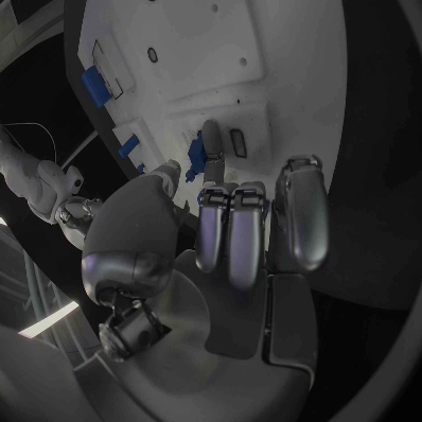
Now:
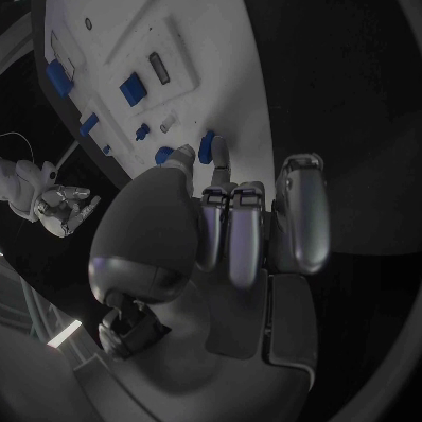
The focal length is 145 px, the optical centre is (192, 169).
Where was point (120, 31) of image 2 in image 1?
[199, 87]
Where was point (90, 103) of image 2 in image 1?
[133, 125]
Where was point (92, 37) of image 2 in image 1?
[155, 71]
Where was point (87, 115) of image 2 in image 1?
[127, 134]
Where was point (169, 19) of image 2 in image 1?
[265, 107]
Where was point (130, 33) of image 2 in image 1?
[209, 90]
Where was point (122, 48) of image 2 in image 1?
[192, 97]
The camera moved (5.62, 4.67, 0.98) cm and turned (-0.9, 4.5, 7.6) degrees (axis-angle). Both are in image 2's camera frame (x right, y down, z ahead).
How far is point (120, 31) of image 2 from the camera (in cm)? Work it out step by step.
In image 1: (199, 87)
Lens distortion: too large to triangulate
Depth by eye ≈ 9.9 cm
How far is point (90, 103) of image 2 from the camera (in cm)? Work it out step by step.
In image 1: (133, 125)
Lens distortion: too large to triangulate
Depth by eye ≈ 21.1 cm
